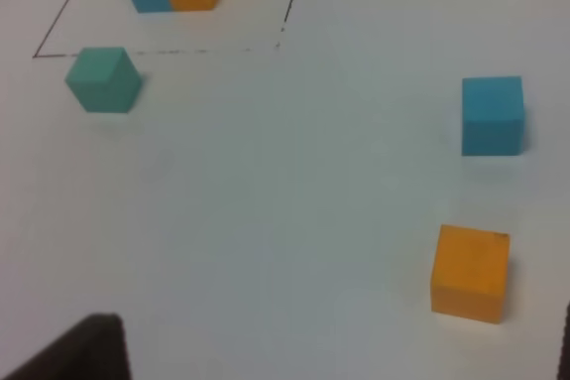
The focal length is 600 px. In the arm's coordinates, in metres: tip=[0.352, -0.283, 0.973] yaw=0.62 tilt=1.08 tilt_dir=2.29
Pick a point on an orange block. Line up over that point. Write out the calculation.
Orange block: pixel (471, 273)
Where the gripper would land: below the image
Offset right in the image ≈ 0.051 m
Offset up in the image ≈ 0.125 m
Image right, in the arm's axes = (cos(yaw), sin(yaw)) = (cos(0.62), sin(0.62)) = (0.814, 0.581)
Image up, in the arm's axes = (-sin(yaw), cos(yaw)) = (-0.581, 0.814)
Move = offset right × image right + offset up × image up = 0.051 × (0.814, 0.581) + 0.125 × (-0.581, 0.814) = (-0.031, 0.131) m
Goal = tip + move = (0.352, -0.283) + (-0.031, 0.131) = (0.321, -0.152) m
Distance to move = √((-0.031)² + 0.131²) = 0.135 m
Already lined up (within 0.02 m)? 0.135 ≥ 0.02, so no
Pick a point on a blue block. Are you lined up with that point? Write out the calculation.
Blue block: pixel (493, 116)
Where the gripper would land: below the image
Offset right in the image ≈ 0.084 m
Offset up in the image ≈ 0.240 m
Image right, in the arm's axes = (cos(yaw), sin(yaw)) = (cos(0.62), sin(0.62)) = (0.814, 0.581)
Image up, in the arm's axes = (-sin(yaw), cos(yaw)) = (-0.581, 0.814)
Move = offset right × image right + offset up × image up = 0.084 × (0.814, 0.581) + 0.240 × (-0.581, 0.814) = (-0.071, 0.244) m
Goal = tip + move = (0.352, -0.283) + (-0.071, 0.244) = (0.281, -0.039) m
Distance to move = √((-0.071)² + 0.244²) = 0.254 m
Lined up (within 0.02 m)? 0.254 ≥ 0.02, so no
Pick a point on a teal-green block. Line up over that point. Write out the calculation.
Teal-green block: pixel (104, 79)
Where the gripper would land: below the image
Offset right in the image ≈ -0.217 m
Offset up in the image ≈ 0.335 m
Image right, in the arm's axes = (cos(yaw), sin(yaw)) = (cos(0.62), sin(0.62)) = (0.814, 0.581)
Image up, in the arm's axes = (-sin(yaw), cos(yaw)) = (-0.581, 0.814)
Move = offset right × image right + offset up × image up = -0.217 × (0.814, 0.581) + 0.335 × (-0.581, 0.814) = (-0.371, 0.147) m
Goal = tip + move = (0.352, -0.283) + (-0.371, 0.147) = (-0.019, -0.136) m
Distance to move = √((-0.371)² + 0.147²) = 0.399 m
Already lined up (within 0.02 m)? 0.399 ≥ 0.02, so no
